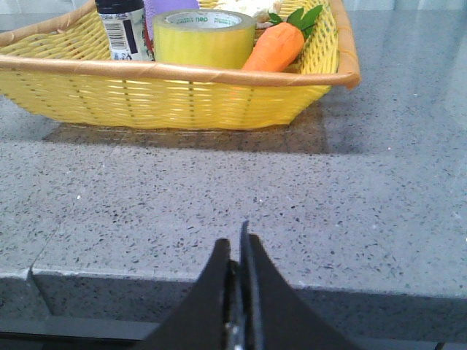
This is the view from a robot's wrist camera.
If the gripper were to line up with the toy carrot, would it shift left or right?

right

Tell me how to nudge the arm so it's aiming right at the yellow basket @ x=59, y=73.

left 12.0 cm and up 4.4 cm

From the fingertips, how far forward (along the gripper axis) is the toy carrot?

25.8 cm

